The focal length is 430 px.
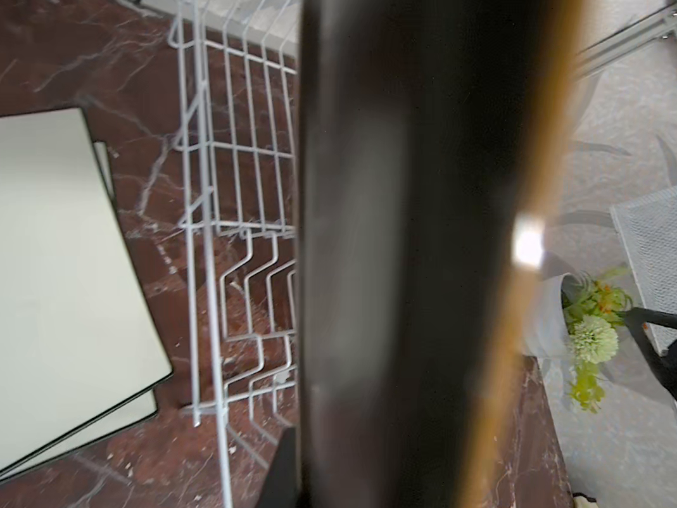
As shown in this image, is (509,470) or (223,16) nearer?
(223,16)

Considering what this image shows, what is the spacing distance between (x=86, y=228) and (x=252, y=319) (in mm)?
172

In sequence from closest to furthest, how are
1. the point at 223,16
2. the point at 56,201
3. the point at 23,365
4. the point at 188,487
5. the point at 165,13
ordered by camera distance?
1. the point at 23,365
2. the point at 56,201
3. the point at 188,487
4. the point at 165,13
5. the point at 223,16

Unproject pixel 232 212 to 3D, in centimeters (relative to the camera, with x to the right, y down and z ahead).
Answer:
(-11.1, -4.2, 44.7)

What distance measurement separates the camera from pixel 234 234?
44.4 cm

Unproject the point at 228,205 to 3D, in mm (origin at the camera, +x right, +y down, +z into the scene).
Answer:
(-116, -49, 445)

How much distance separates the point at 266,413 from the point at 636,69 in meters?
0.810

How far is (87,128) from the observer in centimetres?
33.3

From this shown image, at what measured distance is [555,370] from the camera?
842 mm

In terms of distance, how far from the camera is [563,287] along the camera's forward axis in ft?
2.319

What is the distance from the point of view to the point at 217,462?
39.0 centimetres

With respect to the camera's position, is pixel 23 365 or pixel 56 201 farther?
pixel 56 201

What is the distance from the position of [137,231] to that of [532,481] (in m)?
0.690

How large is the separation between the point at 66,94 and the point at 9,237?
132 mm

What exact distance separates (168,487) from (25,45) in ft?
1.186

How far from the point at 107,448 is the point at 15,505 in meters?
0.058

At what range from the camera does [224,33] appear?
492 millimetres

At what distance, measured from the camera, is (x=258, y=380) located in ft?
1.416

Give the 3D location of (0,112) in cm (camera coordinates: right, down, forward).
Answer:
(-26.7, -10.5, 32.7)

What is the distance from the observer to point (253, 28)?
531 mm

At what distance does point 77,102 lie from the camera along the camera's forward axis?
365mm

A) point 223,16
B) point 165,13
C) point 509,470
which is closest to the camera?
point 165,13

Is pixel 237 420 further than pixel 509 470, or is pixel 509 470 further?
pixel 509 470
